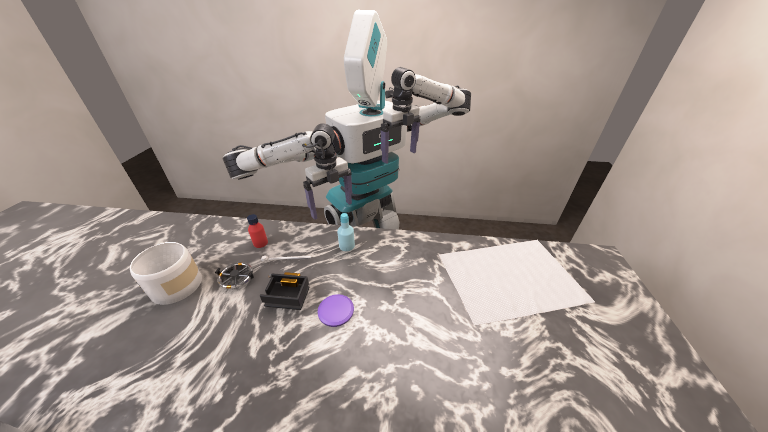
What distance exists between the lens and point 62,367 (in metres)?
0.737

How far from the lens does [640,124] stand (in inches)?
63.90

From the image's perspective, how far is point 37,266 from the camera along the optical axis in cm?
100.6

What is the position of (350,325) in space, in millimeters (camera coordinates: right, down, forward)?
(-99, 322, 840)

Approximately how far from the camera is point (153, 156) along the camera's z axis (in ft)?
11.862

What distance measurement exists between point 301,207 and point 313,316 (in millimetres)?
2052

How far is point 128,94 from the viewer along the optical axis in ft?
7.506

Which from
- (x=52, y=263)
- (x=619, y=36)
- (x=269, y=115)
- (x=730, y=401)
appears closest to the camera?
(x=730, y=401)

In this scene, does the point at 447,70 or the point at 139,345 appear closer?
the point at 139,345

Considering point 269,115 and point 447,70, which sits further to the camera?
point 269,115

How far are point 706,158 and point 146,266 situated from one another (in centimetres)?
223.4

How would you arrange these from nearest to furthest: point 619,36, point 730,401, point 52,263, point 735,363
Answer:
point 730,401
point 52,263
point 735,363
point 619,36

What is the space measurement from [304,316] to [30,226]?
1.282 m

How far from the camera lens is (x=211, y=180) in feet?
8.940

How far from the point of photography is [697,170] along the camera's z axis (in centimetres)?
128.4

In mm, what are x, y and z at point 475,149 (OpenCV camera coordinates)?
(726, -528, 2265)

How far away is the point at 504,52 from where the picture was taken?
184.8cm

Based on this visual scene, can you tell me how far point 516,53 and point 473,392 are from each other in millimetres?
1978

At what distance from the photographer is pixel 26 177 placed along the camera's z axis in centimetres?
167.5

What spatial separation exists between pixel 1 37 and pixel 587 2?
10.665ft

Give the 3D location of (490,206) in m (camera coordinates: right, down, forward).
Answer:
(0.961, -0.086, 2.575)

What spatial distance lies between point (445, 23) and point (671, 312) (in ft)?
6.494
